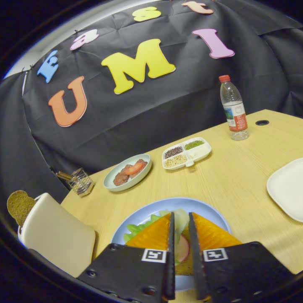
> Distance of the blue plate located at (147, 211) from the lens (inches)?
9.6 in
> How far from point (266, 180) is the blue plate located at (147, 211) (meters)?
0.242 m
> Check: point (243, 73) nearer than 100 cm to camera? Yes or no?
Yes
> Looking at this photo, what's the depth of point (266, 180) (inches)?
7.1 in
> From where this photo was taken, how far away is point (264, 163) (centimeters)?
22.5 cm
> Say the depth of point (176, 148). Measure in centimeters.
49.1 cm
